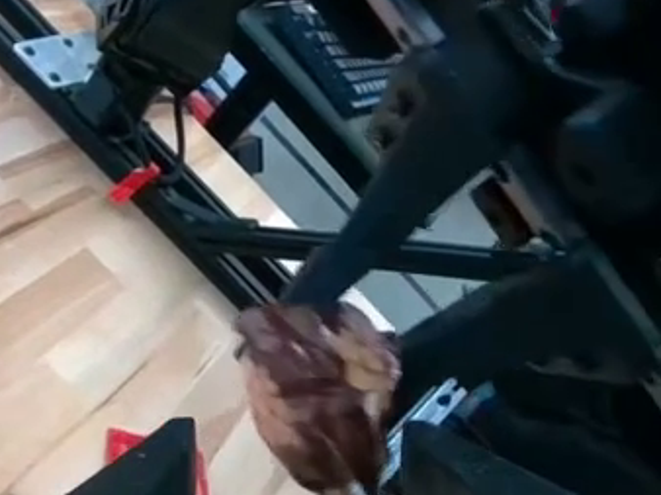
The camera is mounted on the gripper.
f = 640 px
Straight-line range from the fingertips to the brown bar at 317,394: 11 millimeters.
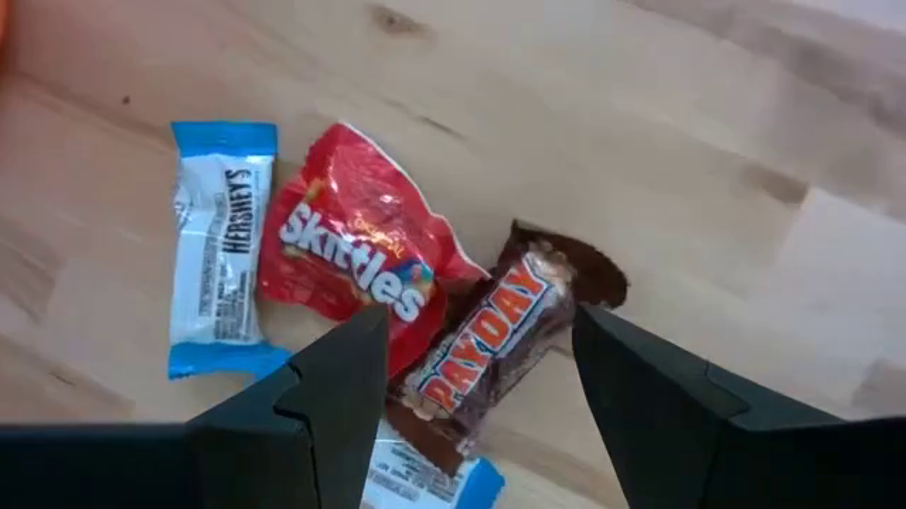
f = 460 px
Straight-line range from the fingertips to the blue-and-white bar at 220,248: 103 millimeters.
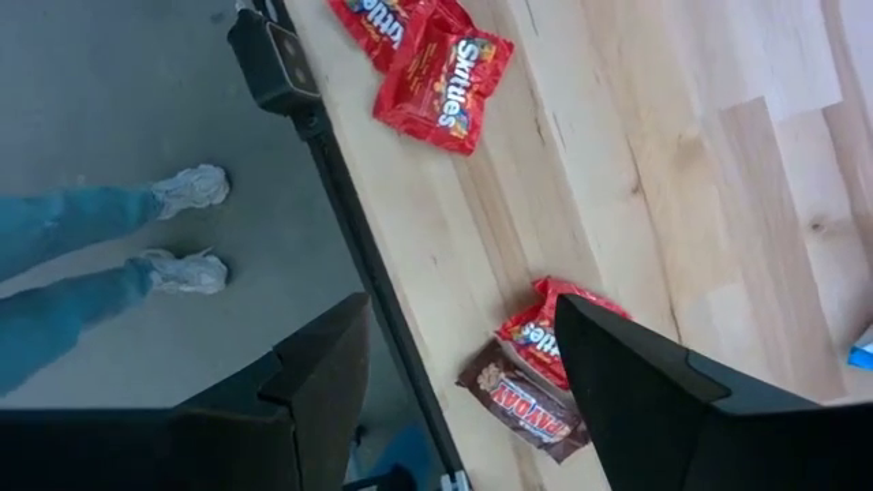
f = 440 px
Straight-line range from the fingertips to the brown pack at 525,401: 220 millimeters.
